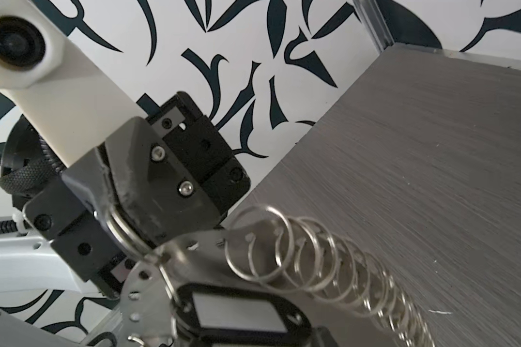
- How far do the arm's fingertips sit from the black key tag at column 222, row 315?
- Approx. 1.4 cm
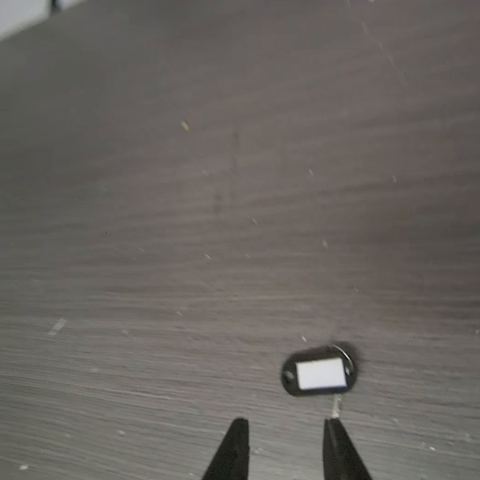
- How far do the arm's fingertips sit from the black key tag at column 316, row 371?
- Approx. 9.4 cm
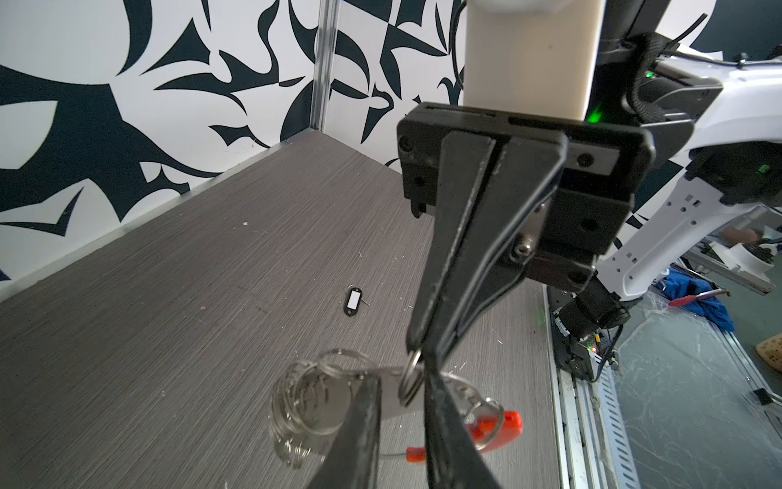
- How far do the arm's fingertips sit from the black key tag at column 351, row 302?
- Approx. 36.7 cm
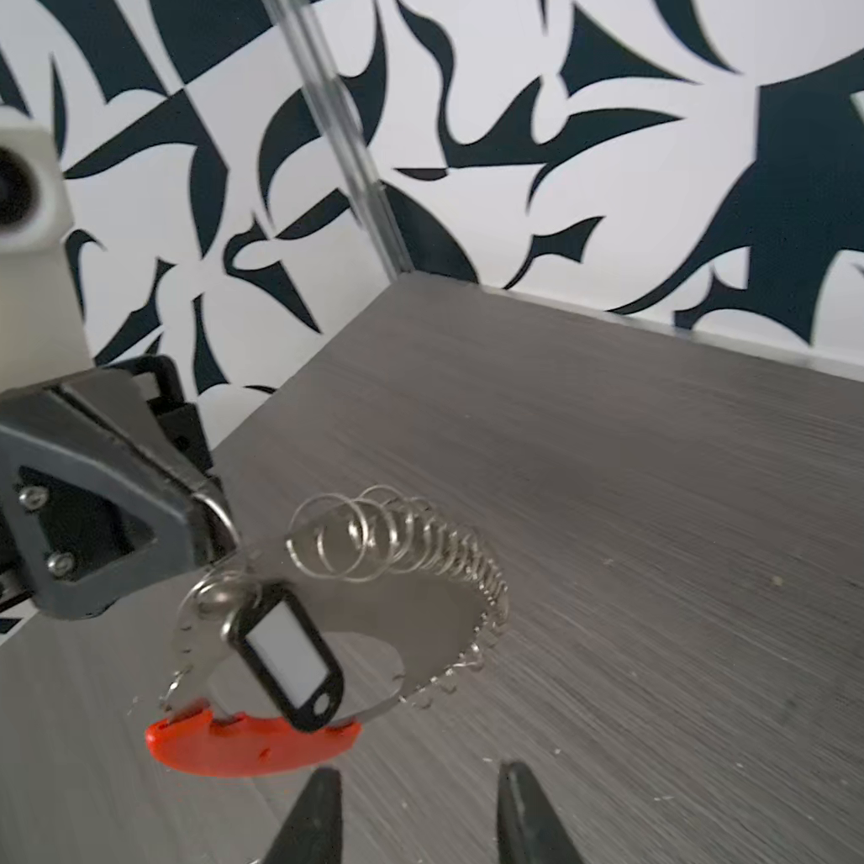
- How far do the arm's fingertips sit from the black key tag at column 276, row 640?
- Approx. 6.8 cm
